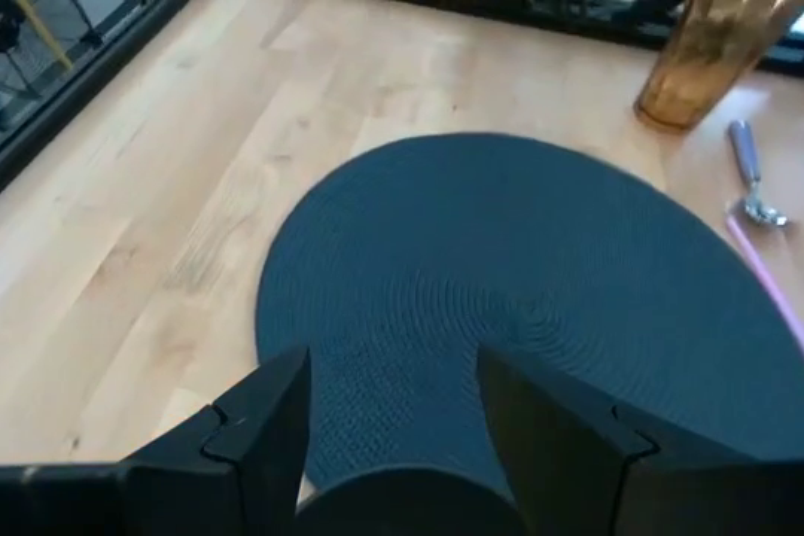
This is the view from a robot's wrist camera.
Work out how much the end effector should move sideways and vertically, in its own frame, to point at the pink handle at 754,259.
32.0 cm to the right / 6.7 cm down

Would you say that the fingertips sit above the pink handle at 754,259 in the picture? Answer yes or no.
No

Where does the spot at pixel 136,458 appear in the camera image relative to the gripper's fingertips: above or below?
Below

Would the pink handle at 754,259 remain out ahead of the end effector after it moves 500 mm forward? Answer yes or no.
No

